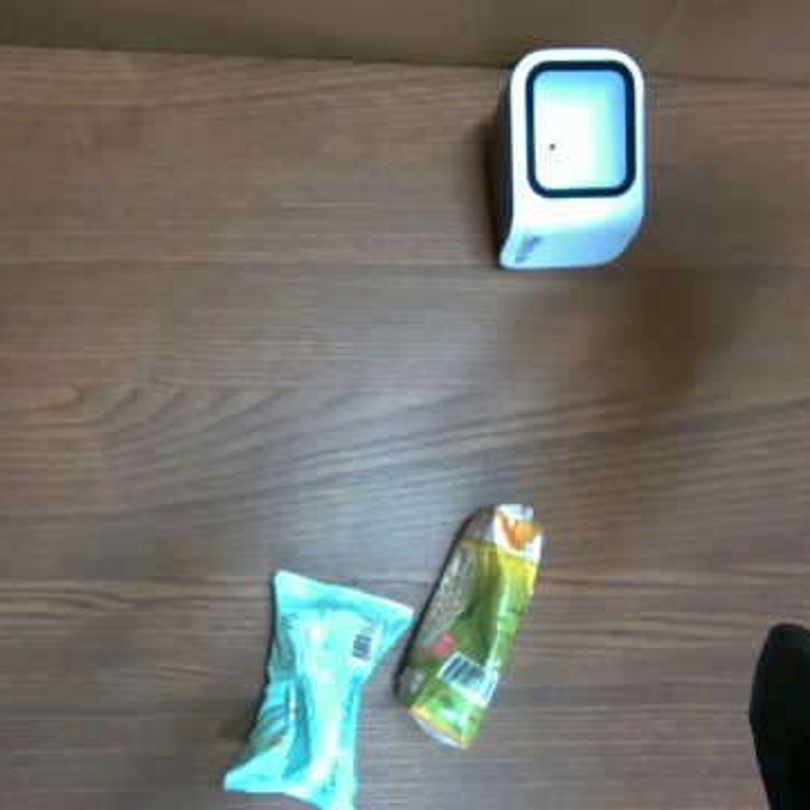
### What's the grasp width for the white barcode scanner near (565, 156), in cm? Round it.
Looks like 10 centimeters.

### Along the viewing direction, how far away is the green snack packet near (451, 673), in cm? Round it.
Estimated at 41 centimeters.

